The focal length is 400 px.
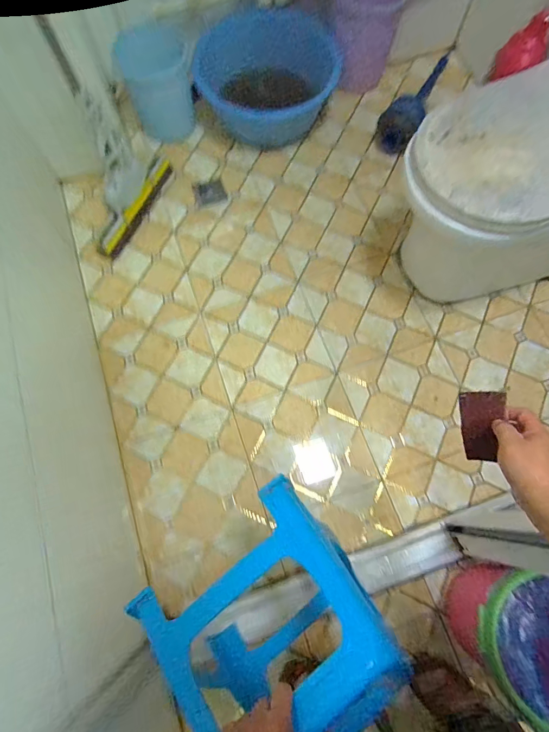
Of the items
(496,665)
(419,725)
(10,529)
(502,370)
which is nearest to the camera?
(10,529)

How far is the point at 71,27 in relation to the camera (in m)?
0.914

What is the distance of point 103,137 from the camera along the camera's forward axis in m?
1.030

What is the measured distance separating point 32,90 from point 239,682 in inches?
60.28

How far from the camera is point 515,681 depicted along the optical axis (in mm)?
674

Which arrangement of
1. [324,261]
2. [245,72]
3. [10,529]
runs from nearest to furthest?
1. [10,529]
2. [324,261]
3. [245,72]

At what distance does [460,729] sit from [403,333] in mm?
898

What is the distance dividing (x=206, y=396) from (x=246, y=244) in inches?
19.73

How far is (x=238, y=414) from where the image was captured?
1.079 metres

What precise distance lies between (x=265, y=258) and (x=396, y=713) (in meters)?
1.168

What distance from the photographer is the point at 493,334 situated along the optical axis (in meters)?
1.159

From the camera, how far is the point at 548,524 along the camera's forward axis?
1.289ft

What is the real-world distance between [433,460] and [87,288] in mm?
1083

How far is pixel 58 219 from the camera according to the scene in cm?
113.7

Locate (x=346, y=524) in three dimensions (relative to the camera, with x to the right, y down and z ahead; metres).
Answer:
(0.180, 0.393, 1.001)

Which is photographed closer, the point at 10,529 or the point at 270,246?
the point at 10,529

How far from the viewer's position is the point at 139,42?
1.304 metres

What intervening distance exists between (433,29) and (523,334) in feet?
3.576

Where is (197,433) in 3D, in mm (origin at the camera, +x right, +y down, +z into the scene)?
(-203, 177, 1057)

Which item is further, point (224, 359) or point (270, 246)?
point (270, 246)

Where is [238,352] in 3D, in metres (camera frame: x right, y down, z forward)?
(-0.102, -0.037, 1.137)

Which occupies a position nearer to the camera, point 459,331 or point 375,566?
point 375,566

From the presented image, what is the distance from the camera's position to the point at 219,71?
53.66 inches
